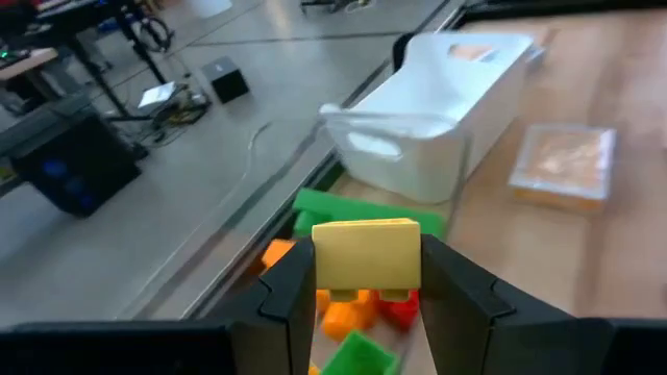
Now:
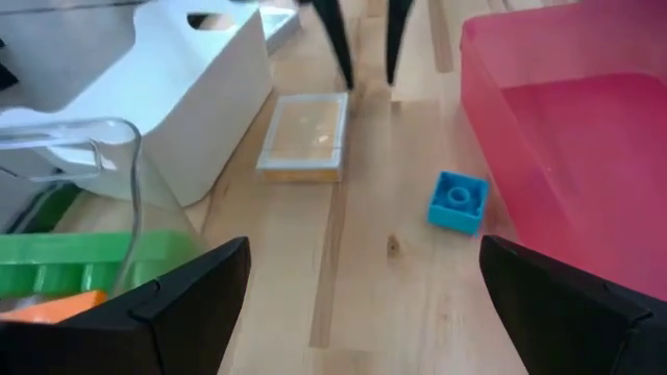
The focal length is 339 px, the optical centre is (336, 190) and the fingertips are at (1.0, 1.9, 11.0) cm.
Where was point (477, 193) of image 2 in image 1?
out of view
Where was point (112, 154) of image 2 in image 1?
[408, 146]
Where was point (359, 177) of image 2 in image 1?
[624, 214]
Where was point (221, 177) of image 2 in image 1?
[464, 188]
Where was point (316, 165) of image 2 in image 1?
[578, 193]
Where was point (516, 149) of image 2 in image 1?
out of view
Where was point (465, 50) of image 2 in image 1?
out of view
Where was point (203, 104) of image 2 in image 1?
[474, 121]
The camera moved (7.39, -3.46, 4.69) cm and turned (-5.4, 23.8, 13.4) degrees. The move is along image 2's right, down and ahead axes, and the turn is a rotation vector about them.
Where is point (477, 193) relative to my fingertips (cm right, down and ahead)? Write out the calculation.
Same point in image 1: out of view, so can't triangulate
Depth ≈ 22.3 cm
Right of the camera = (x − centre x) × depth / focal length = (477 − 336) × 22.3 / 339 = 9.3 cm
Down from the camera = (y − centre y) × depth / focal length = (193 − 190) × 22.3 / 339 = 0.2 cm
From the fingertips = (right, down, depth) − fingertips = (9.3, 0.2, 22.3) − (1.0, 1.9, 11.0) = (8.3, -1.7, 11.3) cm
If I closed now, would that point be between the fingertips? no
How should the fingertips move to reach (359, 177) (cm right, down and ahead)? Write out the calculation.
Same point in image 1: (624, 214)
Lens distortion: small
Corrected for the turn = (624, 214) rotated by (5.4, -23.8, -13.4) degrees = (433, 141)
Disparity in x = 433 − 359 = 74 px
Pixels from centre = 433 − 336 = 97 px
Depth = (focal length × move right − pixels from centre × move ahead) / disparity = (339 × 7.39 − 97 × 4.69) / 74 = (2505.21 − 454.93) / 74 = 2050.28 / 74 = 27.7 cm
Right of the camera = (x − centre x) × depth / focal length = (359 − 336) × 27.7 / 339 = 1.9 cm
Down from the camera = (y − centre y) × depth / focal length = (177 − 190) × 27.7 / 339 = -1.1 cm
From the fingertips = (right, down, depth) − fingertips = (1.9, -1.1, 27.7) − (1.0, 1.9, 11.0) = (0.9, -3.0, 16.7) cm
If I closed now, would that point be between the fingertips? no
